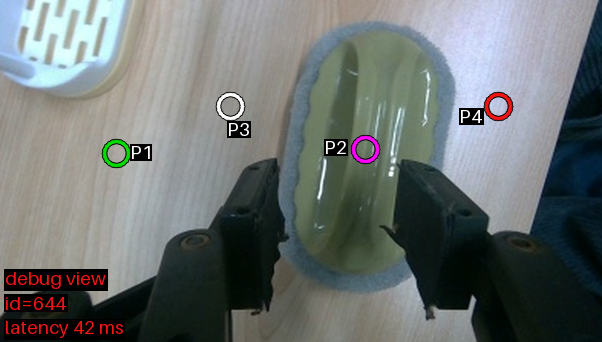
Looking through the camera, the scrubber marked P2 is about 14.0 centimeters away.
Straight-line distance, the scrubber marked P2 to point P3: 9.2 centimeters.
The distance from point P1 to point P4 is 22.2 centimeters.
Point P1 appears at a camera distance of 20.2 centimeters.
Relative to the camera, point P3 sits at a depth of 19.6 centimeters.
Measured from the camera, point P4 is 18.1 centimeters away.
